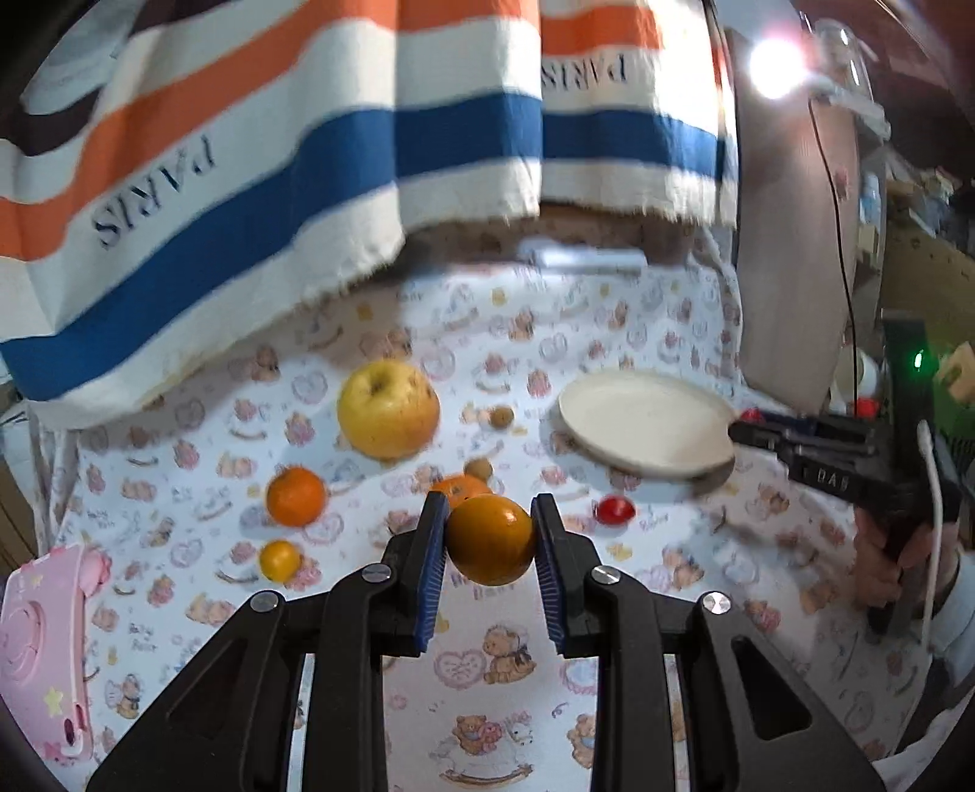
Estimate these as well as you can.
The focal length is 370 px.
To fit around the big yellow apple, the fingers should spread 0.085 m.
Comparing how far the red fruit seen at x=614, y=510 and the big yellow apple are from the camera, the farther is the big yellow apple.
